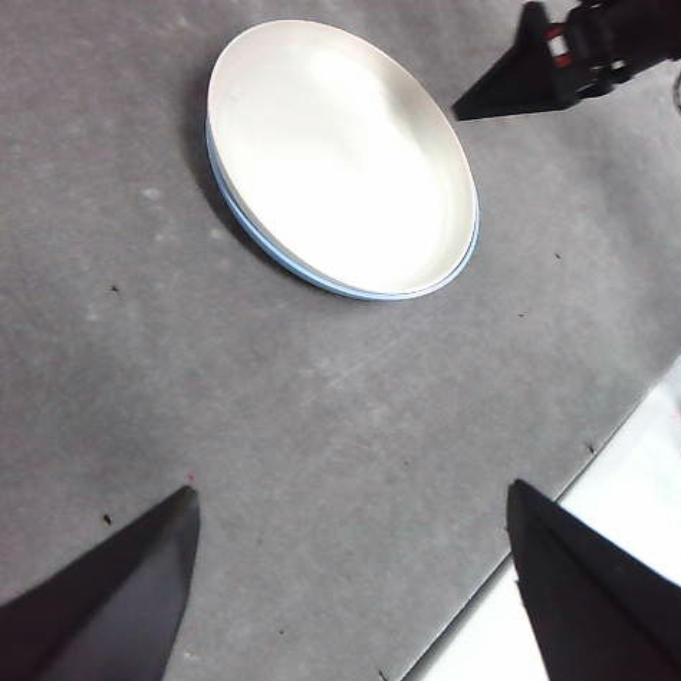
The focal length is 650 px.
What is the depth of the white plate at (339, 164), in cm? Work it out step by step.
Physical size ≈ 20.6 cm
Edge pixels: (224, 49), (452, 277)
Apparent size = √((452 - 224)² + (277 - 49)²) = 322 px
Distance = focal length × physical size / apparent size = 650 × 20.6 / 322 = 41.6 cm
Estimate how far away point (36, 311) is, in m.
0.33
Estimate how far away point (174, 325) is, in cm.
35.7
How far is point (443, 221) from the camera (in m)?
0.48
